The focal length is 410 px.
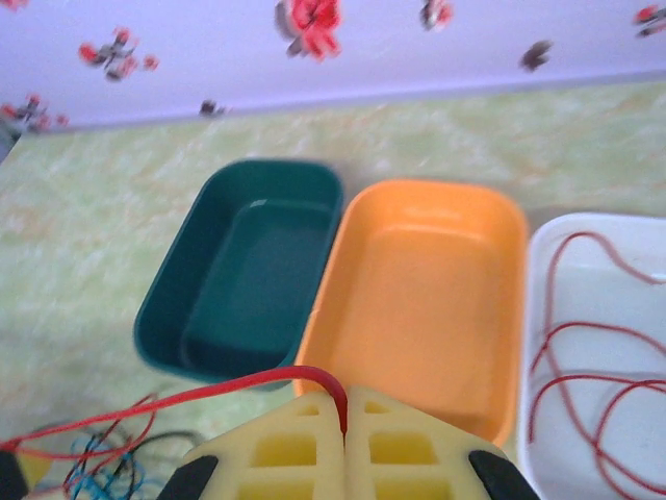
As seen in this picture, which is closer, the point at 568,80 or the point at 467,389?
the point at 467,389

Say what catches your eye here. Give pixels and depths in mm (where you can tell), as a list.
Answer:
- white tray [629,298]: 358 mm
- orange tray [426,282]: 404 mm
- teal tray [246,271]: 454 mm
- red cable [234,384]

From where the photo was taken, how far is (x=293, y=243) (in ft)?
1.51

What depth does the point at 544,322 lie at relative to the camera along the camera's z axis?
1.185 feet

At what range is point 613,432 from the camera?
309 mm

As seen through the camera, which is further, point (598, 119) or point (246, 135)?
point (246, 135)

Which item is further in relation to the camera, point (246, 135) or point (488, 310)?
point (246, 135)

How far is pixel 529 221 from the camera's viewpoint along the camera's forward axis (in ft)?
1.39

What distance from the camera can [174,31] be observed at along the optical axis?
550 millimetres

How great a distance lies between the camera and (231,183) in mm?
468

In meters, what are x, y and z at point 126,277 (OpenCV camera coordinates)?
(-0.253, 0.032, 0.487)

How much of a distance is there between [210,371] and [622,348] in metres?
0.37

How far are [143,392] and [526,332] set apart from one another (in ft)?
1.18

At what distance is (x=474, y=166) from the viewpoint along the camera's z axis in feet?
1.56

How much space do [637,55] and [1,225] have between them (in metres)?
0.90

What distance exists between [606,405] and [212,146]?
1.802 ft

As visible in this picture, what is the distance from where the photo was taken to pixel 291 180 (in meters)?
0.46

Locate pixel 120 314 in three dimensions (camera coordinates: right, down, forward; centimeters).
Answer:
(-24.7, 7.2, 46.1)
